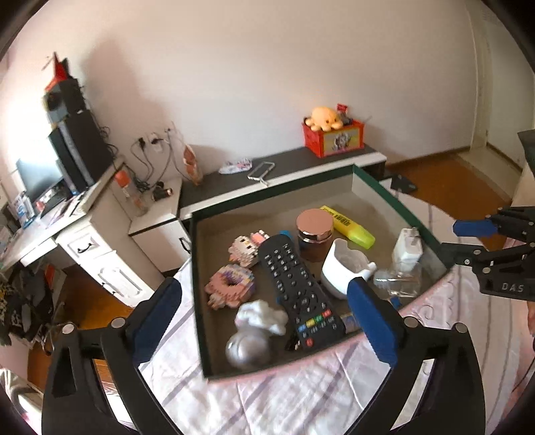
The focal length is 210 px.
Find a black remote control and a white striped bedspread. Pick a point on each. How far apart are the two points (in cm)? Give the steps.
Black remote control: pixel (318, 327), depth ~ 16.7 cm
White striped bedspread: pixel (351, 372), depth ~ 14.9 cm
Gap in the image plane ~ 6.4 cm
Depth gap = 16.7 - 14.9 = 1.8 cm
Distance = sqrt(gap in the image plane**2 + depth gap**2) = sqrt(6.4**2 + 1.8**2) = 6.6 cm
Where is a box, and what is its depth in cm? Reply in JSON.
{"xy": [346, 139], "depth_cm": 105.1}
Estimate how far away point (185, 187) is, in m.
1.126
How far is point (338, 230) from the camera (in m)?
0.280
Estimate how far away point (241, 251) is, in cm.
26.1
